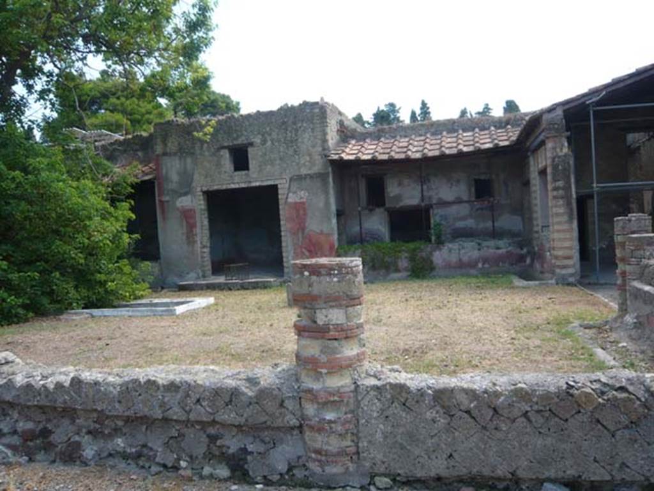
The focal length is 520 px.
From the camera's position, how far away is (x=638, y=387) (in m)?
2.87

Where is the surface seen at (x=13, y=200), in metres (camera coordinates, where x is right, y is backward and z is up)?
(-5.55, -9.15, 0.80)

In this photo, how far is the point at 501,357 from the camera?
16.0 ft

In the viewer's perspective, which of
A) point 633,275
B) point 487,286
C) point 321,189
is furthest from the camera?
point 321,189

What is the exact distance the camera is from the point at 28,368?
4125mm

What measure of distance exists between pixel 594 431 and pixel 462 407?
2.35 ft

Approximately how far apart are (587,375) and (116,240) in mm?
9789

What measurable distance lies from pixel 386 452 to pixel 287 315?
546 cm

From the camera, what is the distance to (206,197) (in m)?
15.1

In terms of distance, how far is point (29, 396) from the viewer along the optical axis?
378 cm

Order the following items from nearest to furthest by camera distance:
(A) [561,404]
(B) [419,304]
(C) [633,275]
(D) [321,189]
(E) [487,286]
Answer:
(A) [561,404], (C) [633,275], (B) [419,304], (E) [487,286], (D) [321,189]

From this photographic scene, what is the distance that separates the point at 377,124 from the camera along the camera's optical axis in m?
37.2

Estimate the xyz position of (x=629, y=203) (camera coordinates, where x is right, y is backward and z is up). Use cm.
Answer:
(761, -1300, 106)

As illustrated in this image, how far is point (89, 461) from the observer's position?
3.63m

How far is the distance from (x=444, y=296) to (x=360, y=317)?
6431mm

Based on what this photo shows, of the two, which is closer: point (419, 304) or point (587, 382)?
point (587, 382)

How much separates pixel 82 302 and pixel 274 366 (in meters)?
7.65

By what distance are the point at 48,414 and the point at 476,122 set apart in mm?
13298

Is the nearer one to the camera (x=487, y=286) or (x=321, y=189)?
(x=487, y=286)

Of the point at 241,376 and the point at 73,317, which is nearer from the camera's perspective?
the point at 241,376

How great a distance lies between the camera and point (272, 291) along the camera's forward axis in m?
12.3

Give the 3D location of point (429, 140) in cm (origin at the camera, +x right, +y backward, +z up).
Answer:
(283, -1427, 291)

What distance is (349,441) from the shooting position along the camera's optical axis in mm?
3205
